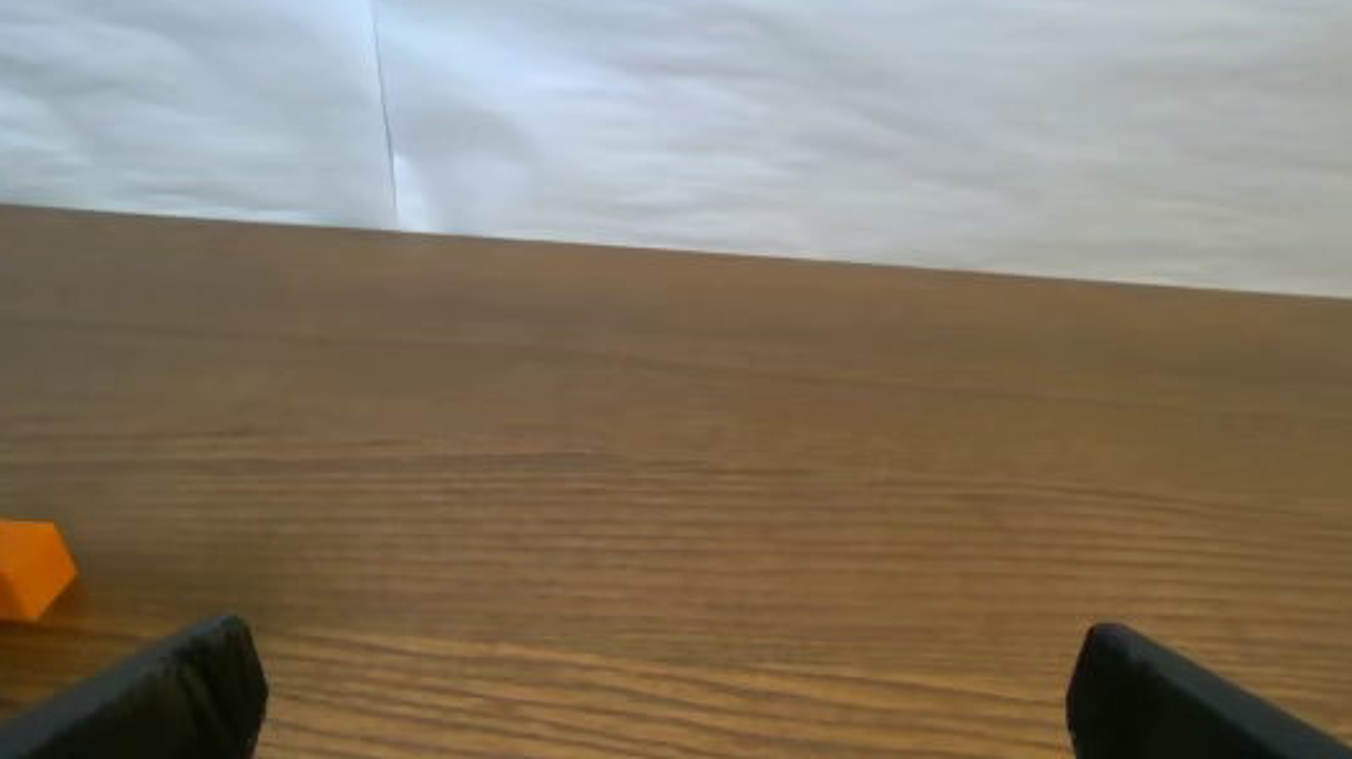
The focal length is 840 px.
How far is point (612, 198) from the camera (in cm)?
62.3
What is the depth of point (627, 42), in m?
0.558
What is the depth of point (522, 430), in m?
0.435
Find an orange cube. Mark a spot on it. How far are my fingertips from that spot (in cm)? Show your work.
Where the fingertips would meet: pixel (665, 667), depth ≈ 9.9 cm
Orange cube: pixel (6, 568), depth ≈ 30.1 cm
Ahead = object depth − fingertip depth = 30.1 − 9.9 = 20.2 cm
Right of the fingertips ≈ -23.8 cm
Down from the fingertips ≈ 2.7 cm
Total distance = √(ahead² + right² + down²) = √(20.2² + (-23.8)² + 2.7²) = 31.3 cm
